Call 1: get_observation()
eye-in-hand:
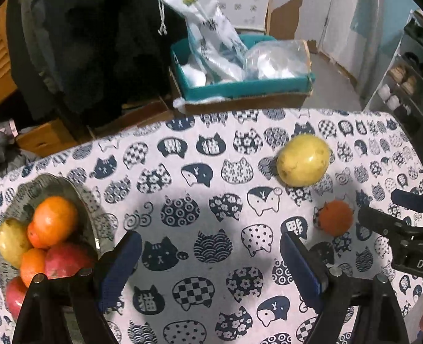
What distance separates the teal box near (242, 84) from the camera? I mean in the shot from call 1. It's roughly 367 mm from the lens.
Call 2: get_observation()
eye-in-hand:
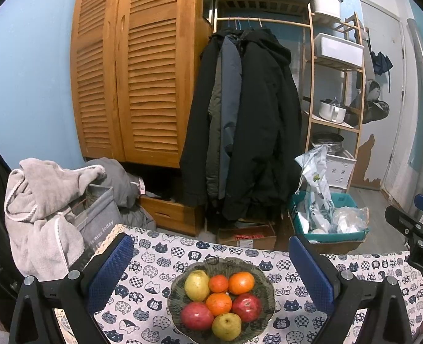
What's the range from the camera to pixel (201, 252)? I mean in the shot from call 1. That's 178 mm.
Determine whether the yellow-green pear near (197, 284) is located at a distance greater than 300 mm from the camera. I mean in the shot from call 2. yes
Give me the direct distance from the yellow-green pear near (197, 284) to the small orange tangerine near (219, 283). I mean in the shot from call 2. 50 mm or so.
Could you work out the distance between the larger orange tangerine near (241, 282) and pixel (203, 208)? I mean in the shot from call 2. roughly 654 mm
